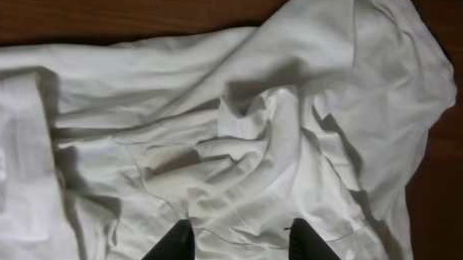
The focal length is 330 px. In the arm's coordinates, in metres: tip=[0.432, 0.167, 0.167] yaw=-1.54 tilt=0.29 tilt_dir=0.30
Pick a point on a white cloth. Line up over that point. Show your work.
White cloth: at (239, 129)
Where the gripper would land: (259, 139)
Gap right in the picture ≈ -0.016 m
Gap up in the picture ≈ 0.007 m
Picture right, in the arm's axes = (cos(yaw), sin(yaw)) = (cos(-1.54), sin(-1.54)) = (0.031, -1.000)
Picture up, in the arm's axes = (-sin(yaw), cos(yaw)) = (1.000, 0.031)
Move = gap right · picture right + gap up · picture up = -0.016 · (0.031, -1.000) + 0.007 · (1.000, 0.031) = (0.007, 0.016) m
Goal = tip + move = (0.432, 0.167) + (0.007, 0.016) = (0.439, 0.183) m
Distance to move = √(0.007² + 0.016²) = 0.017 m
Lined up before moving (within 0.02 m)? 0.017 < 0.02, so yes
